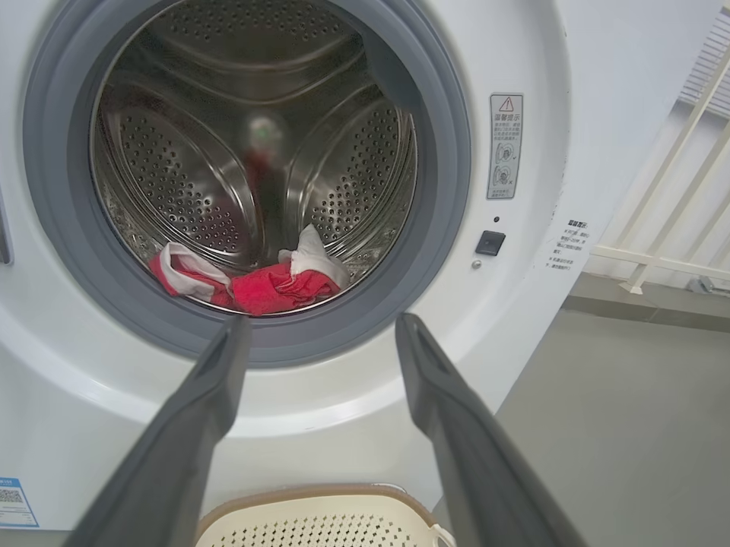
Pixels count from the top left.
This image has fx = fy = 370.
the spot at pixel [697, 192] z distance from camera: 140 cm
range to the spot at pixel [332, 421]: 41 cm
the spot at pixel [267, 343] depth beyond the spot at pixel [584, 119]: 8 cm
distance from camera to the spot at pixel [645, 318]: 149 cm
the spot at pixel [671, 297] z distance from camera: 157 cm
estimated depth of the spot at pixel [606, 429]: 92 cm
